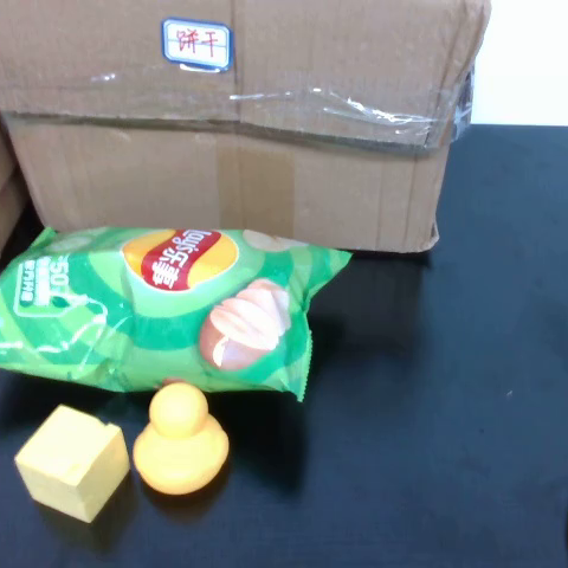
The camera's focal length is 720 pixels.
[request] Would a leftward swipe starting at the yellow cube @ [72, 462], as seen by the camera, head toward the yellow duck?
A: no B: yes
[reply] A
[request] On the horizontal interval spanning the centers of the yellow duck and the yellow cube @ [72, 462], which end, right or left, is the yellow cube @ [72, 462] at?
A: right B: left
[reply] B
[request] Drag the loose chip bag @ [153, 308] horizontally toward the nearest side edge of the frame. Which of its sides is at the front, right or left?
A: right B: left
[reply] B
